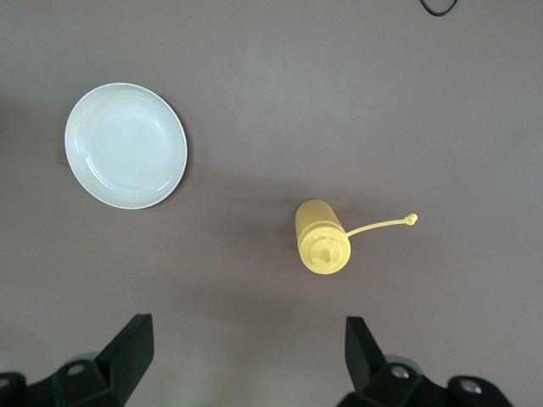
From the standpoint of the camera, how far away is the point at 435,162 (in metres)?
0.529

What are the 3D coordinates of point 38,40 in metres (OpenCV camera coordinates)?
(-0.370, -0.260, 0.513)

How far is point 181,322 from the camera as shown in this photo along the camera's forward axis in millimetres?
609

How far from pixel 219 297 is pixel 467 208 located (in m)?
0.455

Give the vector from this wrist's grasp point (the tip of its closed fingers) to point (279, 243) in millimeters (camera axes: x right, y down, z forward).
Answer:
(21, 7, 404)

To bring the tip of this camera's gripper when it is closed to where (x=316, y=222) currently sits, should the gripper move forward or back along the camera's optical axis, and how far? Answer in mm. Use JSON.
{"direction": "forward", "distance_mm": 255}

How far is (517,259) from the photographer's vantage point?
1.832 feet

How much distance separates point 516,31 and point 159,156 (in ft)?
1.900

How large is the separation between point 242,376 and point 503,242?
0.530m

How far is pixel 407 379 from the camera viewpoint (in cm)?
10.1

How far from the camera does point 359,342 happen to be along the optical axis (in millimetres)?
124

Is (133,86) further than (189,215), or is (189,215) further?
(189,215)

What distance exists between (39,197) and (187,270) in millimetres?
287

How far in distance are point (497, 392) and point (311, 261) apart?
30.0 centimetres

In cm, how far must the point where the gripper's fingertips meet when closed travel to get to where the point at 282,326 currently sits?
46.9

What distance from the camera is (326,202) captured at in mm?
548

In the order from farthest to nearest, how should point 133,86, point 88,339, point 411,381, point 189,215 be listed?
point 88,339, point 189,215, point 133,86, point 411,381

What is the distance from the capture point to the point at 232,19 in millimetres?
496

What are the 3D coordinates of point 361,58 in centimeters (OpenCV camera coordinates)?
(13.4, -22.5, 50.0)

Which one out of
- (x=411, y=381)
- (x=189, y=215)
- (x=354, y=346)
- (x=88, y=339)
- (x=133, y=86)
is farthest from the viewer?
(x=88, y=339)

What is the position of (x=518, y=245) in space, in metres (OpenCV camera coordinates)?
(0.417, 0.069, 0.553)

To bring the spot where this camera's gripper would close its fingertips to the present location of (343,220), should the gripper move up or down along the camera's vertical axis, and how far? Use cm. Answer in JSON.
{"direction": "up", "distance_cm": 3.4}

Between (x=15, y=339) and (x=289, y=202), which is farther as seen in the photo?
(x=15, y=339)

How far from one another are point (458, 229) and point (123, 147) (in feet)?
1.889

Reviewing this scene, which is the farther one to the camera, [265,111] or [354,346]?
[265,111]

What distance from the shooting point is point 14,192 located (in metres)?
0.567

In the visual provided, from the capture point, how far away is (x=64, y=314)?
614 millimetres
